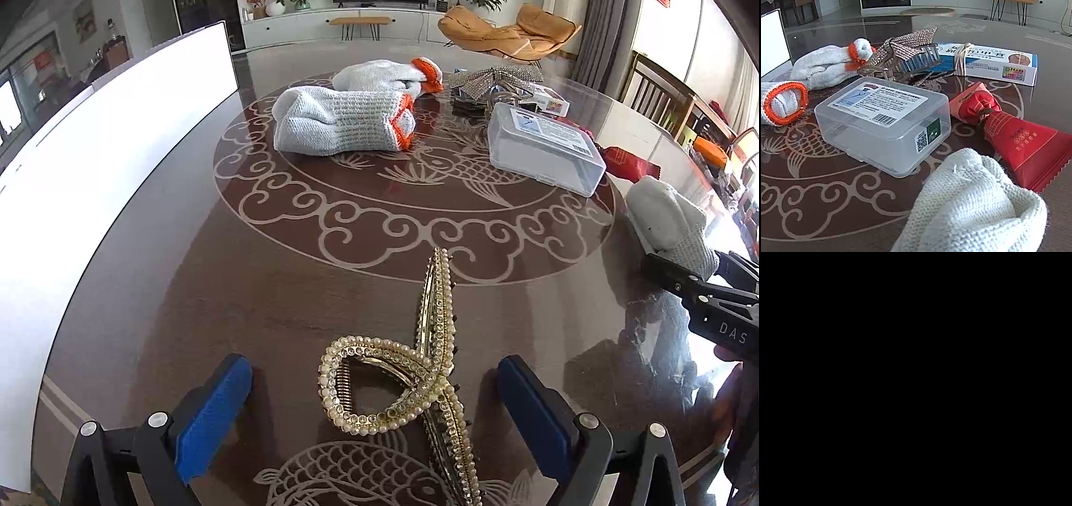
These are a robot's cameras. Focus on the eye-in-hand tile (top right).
Comparing the surface at (847, 148) with the surface at (1005, 189), the nearer to the camera is the surface at (1005, 189).
The surface at (780, 51) lies at roughly 0.42 metres from the camera.
Ranking the surface at (1014, 140) and the surface at (1018, 69) by depth, the farther comes out as the surface at (1018, 69).
The segment joining the surface at (797, 10) and the surface at (889, 155) has a length of 5.02 metres.
Looking through the camera, the surface at (797, 10) is about 4.13 metres away.
Along the camera's viewing axis, the surface at (889, 155) is 0.17 metres out.
The direct distance between the surface at (1005, 189) and the surface at (780, 51) works out to 0.46 metres.
